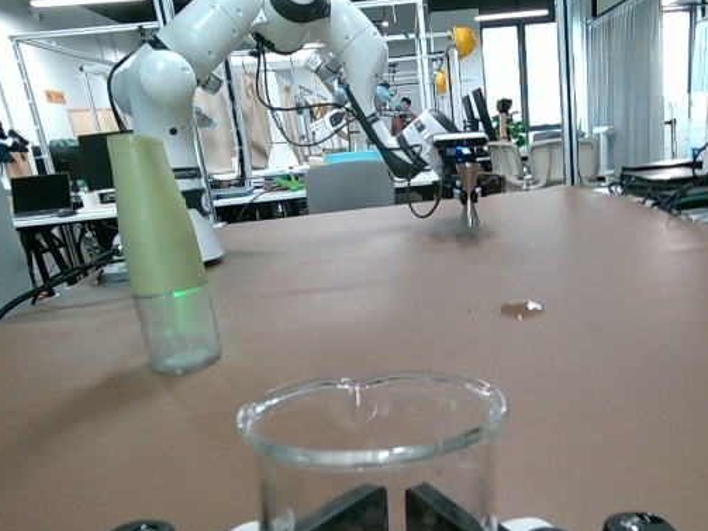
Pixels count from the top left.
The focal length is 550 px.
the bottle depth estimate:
53.1 cm.
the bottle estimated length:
23.2 cm.
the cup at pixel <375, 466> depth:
9.5 cm.
